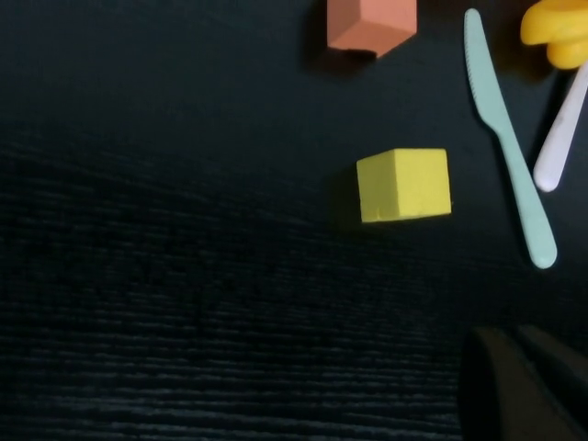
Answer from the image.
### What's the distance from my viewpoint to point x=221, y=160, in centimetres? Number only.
29.7

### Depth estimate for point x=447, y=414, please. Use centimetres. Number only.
34.4

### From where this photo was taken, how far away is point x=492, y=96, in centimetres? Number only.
38.5

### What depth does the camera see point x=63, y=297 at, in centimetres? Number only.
25.6

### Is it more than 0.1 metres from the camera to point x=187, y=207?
yes

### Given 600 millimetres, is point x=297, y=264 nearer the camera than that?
yes

